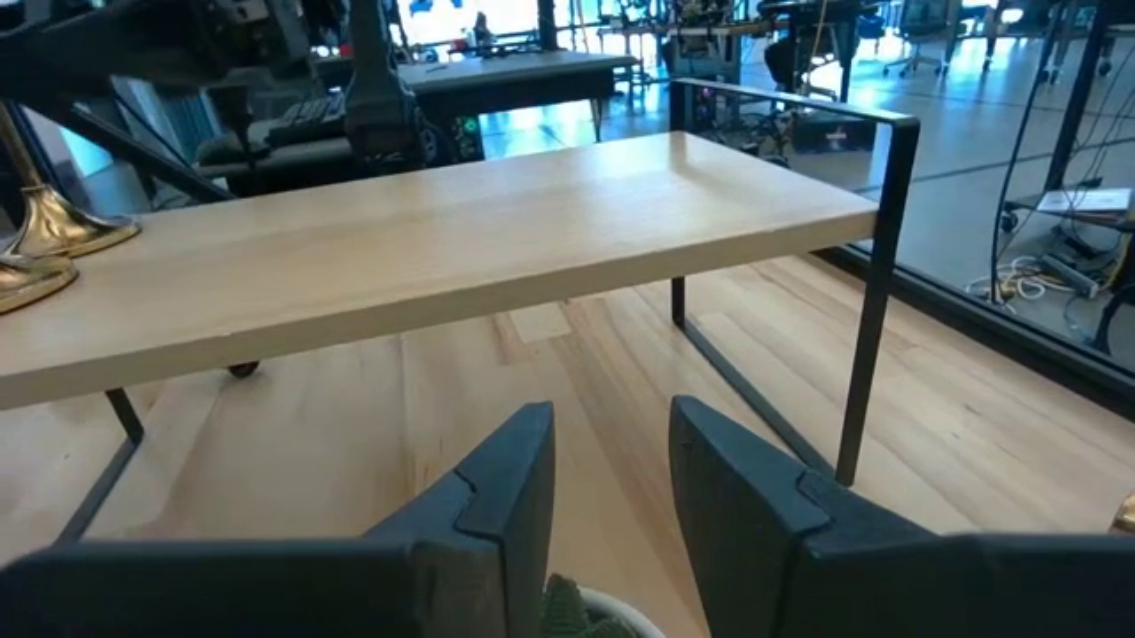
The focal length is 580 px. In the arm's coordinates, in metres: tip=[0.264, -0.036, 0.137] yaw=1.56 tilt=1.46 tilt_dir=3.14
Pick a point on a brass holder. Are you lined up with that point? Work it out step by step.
Brass holder: pixel (32, 275)
Spot straight below the gripper: below the picture
Offset right in the picture ≈ -0.227 m
Offset up in the picture ≈ 0.124 m
Picture right, in the arm's axes = (cos(yaw), sin(yaw)) = (cos(1.56), sin(1.56)) = (0.011, 1.000)
Picture up, in the arm's axes = (-sin(yaw), cos(yaw)) = (-1.000, 0.011)
Move = offset right * picture right + offset up * picture up = -0.227 * (0.011, 1.000) + 0.124 * (-1.000, 0.011) = (-0.126, -0.226) m
Goal = tip + move = (0.264, -0.036) + (-0.126, -0.226) = (0.138, -0.262) m
Length of the move = sqrt((-0.126)^2 + (-0.226)^2) = 0.259 m
Lined up (within 0.02 m)? 0.259 >= 0.02, so no
